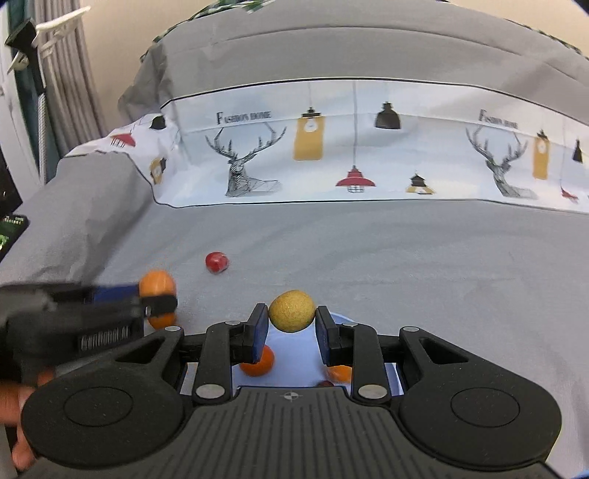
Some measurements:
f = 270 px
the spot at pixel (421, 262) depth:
370 millimetres
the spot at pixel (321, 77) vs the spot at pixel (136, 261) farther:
The spot at pixel (321, 77)
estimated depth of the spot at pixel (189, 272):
401 millimetres
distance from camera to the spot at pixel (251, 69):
517 millimetres
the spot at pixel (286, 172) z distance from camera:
576 millimetres
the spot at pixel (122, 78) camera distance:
705 millimetres
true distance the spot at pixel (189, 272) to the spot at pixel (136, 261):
121 millimetres
